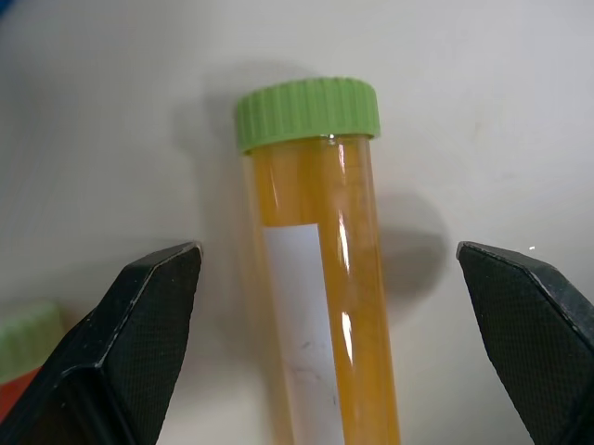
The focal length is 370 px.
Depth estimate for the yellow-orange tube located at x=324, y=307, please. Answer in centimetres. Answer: 8.2 cm.
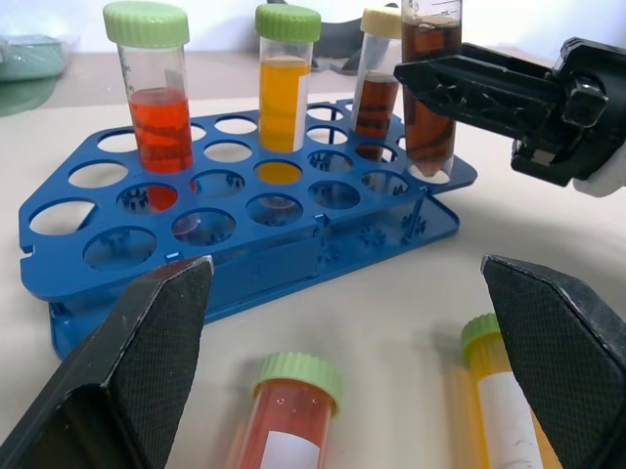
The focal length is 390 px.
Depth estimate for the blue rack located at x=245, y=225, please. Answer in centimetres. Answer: 17.9 cm.
